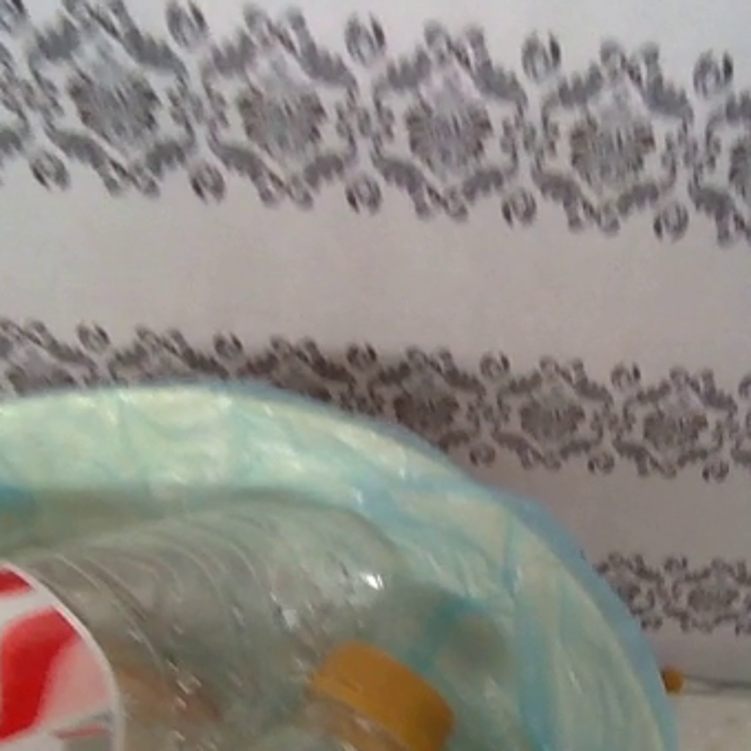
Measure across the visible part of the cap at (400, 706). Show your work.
Real size ≈ 3.7 cm
Edge pixels: (329, 658), (445, 736)
Apparent size = √((445 - 329)² + (736 - 658)²) = 140 px
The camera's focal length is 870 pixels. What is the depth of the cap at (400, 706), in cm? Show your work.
Distance from the camera = focal length · real size / apparent size = 870 · 3.7 / 140 = 23.0 cm
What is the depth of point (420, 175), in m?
0.325
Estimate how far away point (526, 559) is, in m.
0.233
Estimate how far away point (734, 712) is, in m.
0.549
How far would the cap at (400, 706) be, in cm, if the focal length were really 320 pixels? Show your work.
Distance from the camera = focal length · real size / apparent size = 320 · 3.7 / 140 = 8.5 cm
